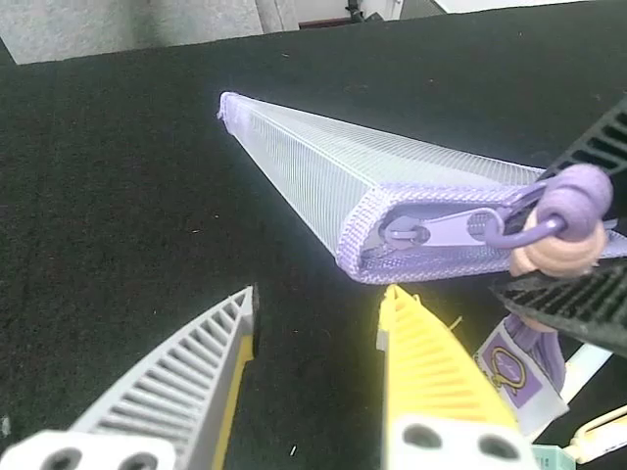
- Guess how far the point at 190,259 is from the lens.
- 0.282 m
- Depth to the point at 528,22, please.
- 0.474 m
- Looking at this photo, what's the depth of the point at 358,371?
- 0.236 m
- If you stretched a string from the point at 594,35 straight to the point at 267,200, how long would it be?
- 0.397 m
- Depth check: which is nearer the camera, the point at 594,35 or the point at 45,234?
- the point at 45,234
